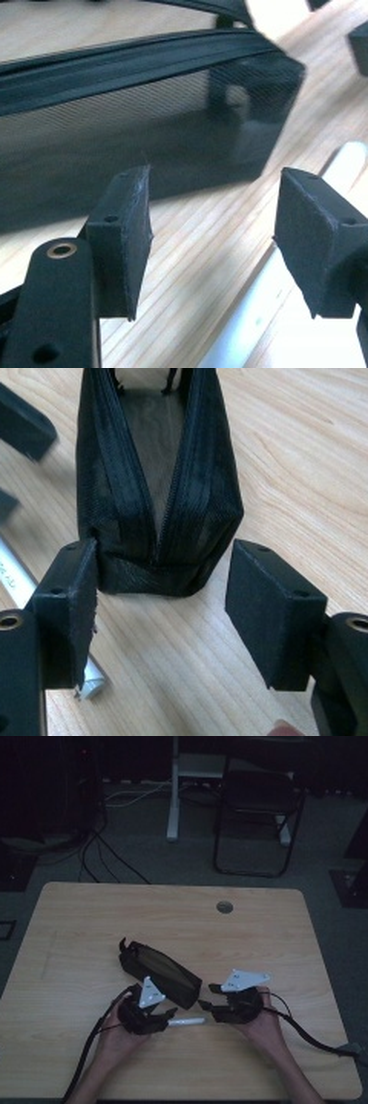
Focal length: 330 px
Question: dist point (298,496) to the white pen seen at (6,569)? Give it in centimetres.
Answer: Around 17.9 cm, point to point.

Question: Estimate the distance between the camera and the white pen seen at (6,569). Give it in centimetres.
Answer: 16.3 cm from the camera.

Question: I need to know which is nearer the camera, point (338,390) or point (335,600).
Answer: Point (335,600).

Question: Next: point (120,618) or point (155,563), which is closer to the camera?
Answer: Going with point (155,563).

Question: Which is closer to the camera if you compare point (111,414) and point (298,496)?
Answer: Point (111,414), I think.

Question: Tell me if point (166,684) is beyond 10 cm from the camera.
Answer: yes

